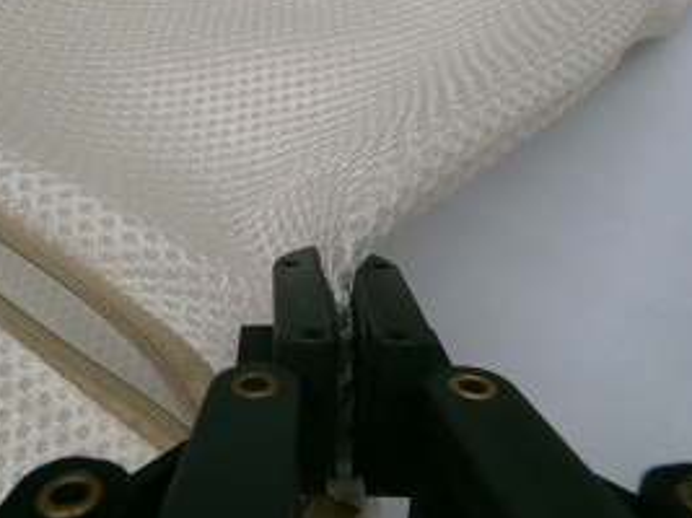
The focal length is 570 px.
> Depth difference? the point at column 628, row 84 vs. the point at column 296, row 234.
approximately 9.0 centimetres
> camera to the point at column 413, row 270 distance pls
approximately 16.6 centimetres
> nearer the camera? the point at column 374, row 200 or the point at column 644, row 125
the point at column 374, row 200
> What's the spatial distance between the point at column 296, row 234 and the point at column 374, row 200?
approximately 1.9 centimetres
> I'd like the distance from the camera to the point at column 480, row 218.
approximately 17.9 centimetres
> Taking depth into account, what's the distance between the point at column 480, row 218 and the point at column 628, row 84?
approximately 8.7 centimetres
